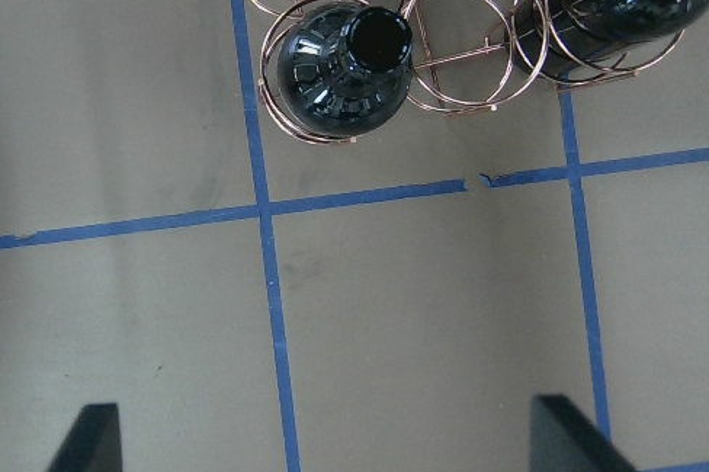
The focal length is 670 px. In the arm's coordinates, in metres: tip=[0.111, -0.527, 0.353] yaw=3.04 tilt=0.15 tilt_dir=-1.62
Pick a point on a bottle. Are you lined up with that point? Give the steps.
Bottle: pixel (320, 73)
Where the gripper would land: (293, 270)
Error right in the image ≈ 0.012 m
Error up in the image ≈ 0.115 m
Image right, in the arm's axes = (cos(yaw), sin(yaw)) = (cos(3.04), sin(3.04)) = (-0.995, 0.101)
Image up, in the arm's axes = (-sin(yaw), cos(yaw)) = (-0.101, -0.995)
Move = error right × image right + error up × image up = 0.012 × (-0.995, 0.101) + 0.115 × (-0.101, -0.995) = (-0.024, -0.113) m
Target = tip + move = (0.111, -0.527) + (-0.024, -0.113) = (0.087, -0.640) m
Distance to move = √((-0.024)² + (-0.113)²) = 0.116 m
Lined up (within 0.02 m)? 0.116 ≥ 0.02, so no
